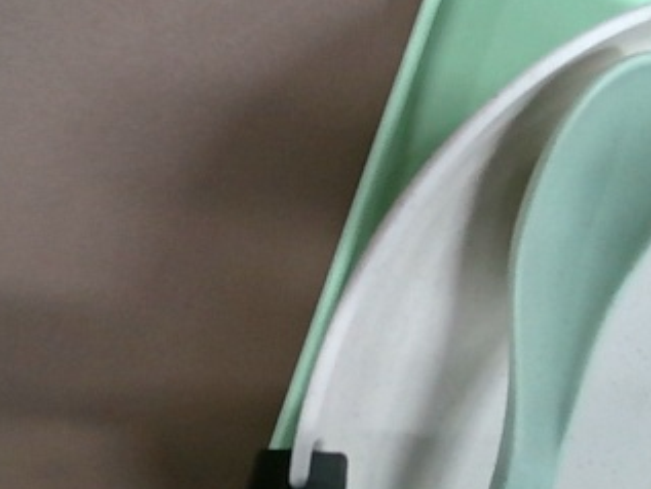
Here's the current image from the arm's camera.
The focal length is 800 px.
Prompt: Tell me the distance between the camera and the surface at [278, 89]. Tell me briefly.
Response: The surface at [278, 89] sits about 19.3 centimeters away.

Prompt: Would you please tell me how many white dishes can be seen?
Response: There is one white dish in view.

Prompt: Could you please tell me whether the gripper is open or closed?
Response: Closed, on a rim.

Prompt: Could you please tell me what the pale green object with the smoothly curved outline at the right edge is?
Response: It appears to be a spoon.

